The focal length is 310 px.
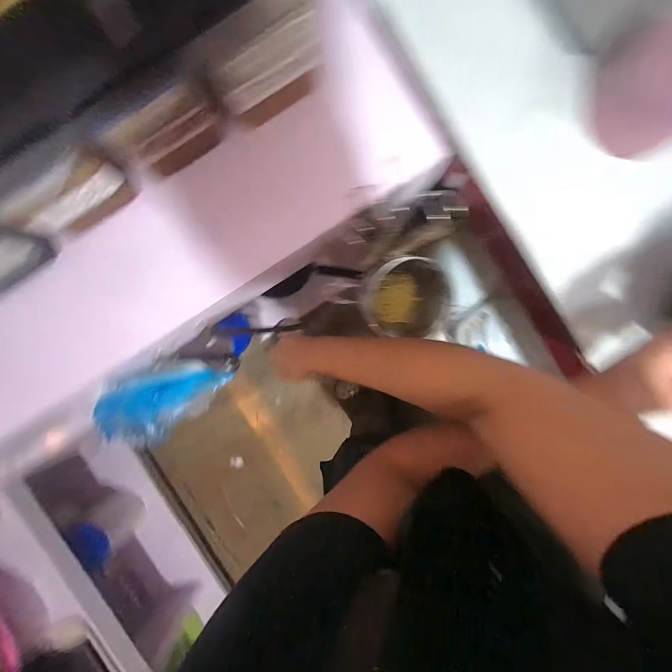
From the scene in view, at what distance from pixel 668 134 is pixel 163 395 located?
2.526 ft

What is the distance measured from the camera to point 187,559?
1.261 m

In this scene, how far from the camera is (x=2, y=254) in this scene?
34.9 centimetres

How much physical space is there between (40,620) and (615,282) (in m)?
1.390

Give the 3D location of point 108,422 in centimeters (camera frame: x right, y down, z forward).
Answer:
(-34.5, 13.1, 46.8)

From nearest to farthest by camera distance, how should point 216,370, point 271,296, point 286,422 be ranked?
point 216,370, point 271,296, point 286,422

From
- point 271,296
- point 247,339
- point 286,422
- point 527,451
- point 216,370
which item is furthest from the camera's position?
point 286,422

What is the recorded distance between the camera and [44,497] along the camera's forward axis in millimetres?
958

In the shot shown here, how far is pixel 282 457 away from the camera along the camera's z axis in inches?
51.90

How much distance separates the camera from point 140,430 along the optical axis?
0.508 m

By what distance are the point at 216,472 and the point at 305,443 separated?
1.339 feet

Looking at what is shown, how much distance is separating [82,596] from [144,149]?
1.094m

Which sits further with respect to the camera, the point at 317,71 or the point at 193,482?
the point at 193,482

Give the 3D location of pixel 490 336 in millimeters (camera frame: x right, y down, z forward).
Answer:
(413, 2, 829)

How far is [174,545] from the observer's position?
4.061 ft

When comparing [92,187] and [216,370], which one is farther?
[216,370]

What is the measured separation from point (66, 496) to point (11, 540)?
30.3 cm

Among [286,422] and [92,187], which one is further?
[286,422]

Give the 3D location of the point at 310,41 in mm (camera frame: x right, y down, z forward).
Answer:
(-28, -315, 332)

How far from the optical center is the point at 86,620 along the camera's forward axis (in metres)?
0.797

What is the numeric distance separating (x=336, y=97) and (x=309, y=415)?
3.519ft

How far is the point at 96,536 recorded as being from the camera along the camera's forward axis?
3.052 feet

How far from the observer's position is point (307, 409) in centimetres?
124.3
